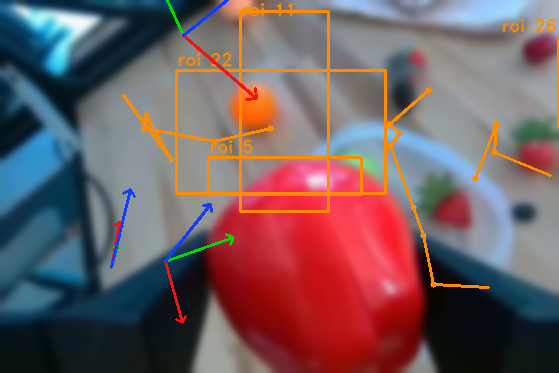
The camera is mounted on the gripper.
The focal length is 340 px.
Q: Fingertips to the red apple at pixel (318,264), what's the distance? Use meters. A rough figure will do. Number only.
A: 0.03
